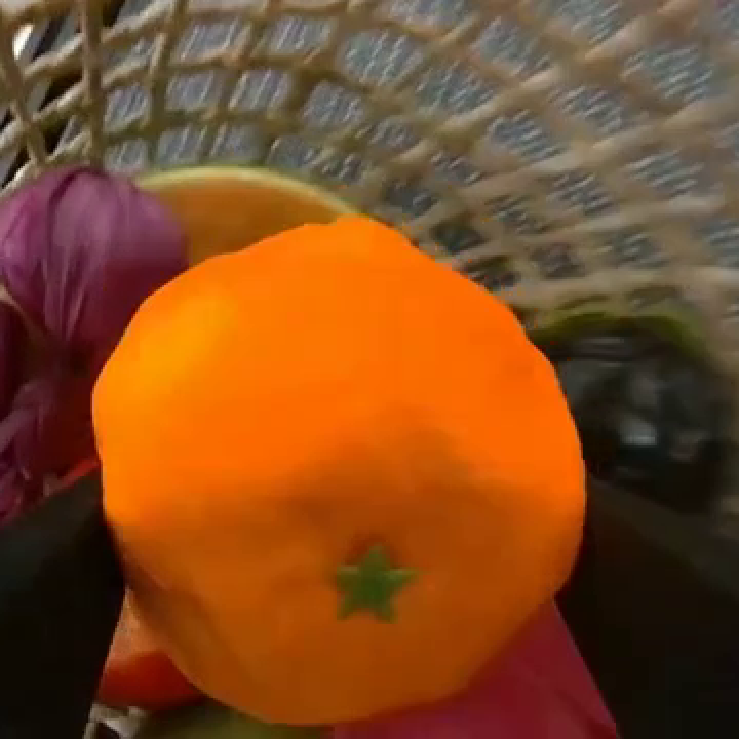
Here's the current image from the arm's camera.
Operator: For alignment with the orange @ 337,471, what lateral step should the arm take in mm? Roughly is fine. Digits only. Count right as positive.
Robot: -3
